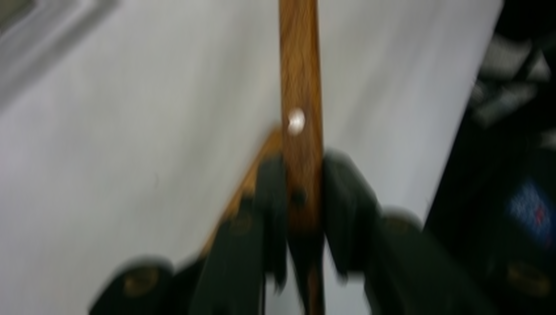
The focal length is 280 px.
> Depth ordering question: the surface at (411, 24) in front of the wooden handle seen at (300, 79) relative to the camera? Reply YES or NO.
NO
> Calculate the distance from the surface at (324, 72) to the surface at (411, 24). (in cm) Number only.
8.9
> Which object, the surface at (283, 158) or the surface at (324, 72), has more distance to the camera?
surface at (324, 72)
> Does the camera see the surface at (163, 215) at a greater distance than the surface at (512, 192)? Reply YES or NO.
NO
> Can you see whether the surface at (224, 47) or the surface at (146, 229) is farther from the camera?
surface at (224, 47)
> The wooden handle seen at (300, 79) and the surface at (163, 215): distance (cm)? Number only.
9.0
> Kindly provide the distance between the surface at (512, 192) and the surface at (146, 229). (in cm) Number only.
29.4
